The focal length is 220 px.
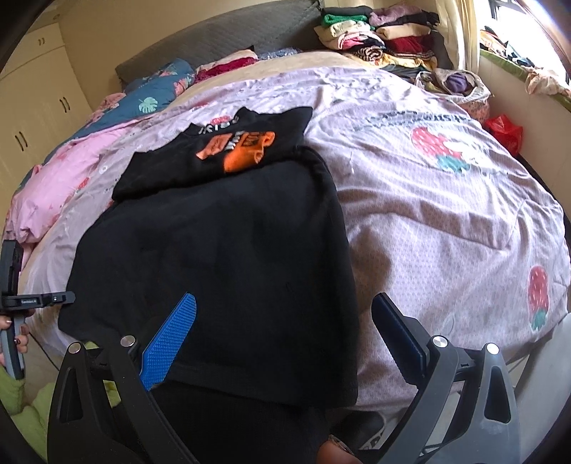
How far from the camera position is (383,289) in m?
0.14

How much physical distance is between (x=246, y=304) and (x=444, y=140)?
360 mm

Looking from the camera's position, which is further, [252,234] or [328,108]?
[328,108]

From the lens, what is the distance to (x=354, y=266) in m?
0.17

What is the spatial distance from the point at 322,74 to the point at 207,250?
683 millimetres

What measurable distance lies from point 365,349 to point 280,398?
0.07m

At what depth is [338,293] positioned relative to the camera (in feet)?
0.51

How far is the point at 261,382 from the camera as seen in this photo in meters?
0.14

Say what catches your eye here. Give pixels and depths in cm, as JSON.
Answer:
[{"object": "black T-shirt", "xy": [229, 150], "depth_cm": 30.2}, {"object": "bedsheet", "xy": [411, 120], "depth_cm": 29.8}]

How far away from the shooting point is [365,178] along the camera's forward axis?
0.22m

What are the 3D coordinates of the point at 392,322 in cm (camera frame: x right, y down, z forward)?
(4.9, 4.0, 8.4)

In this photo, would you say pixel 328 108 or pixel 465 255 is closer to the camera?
pixel 465 255

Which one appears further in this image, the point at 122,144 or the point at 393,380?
the point at 122,144

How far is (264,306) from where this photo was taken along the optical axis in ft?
0.55

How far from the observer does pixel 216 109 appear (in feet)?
1.76

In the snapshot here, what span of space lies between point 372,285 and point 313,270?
0.05 metres

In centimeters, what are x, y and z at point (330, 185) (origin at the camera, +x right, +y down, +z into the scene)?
(4.7, -4.9, 21.3)

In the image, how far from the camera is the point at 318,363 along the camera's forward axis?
136 mm
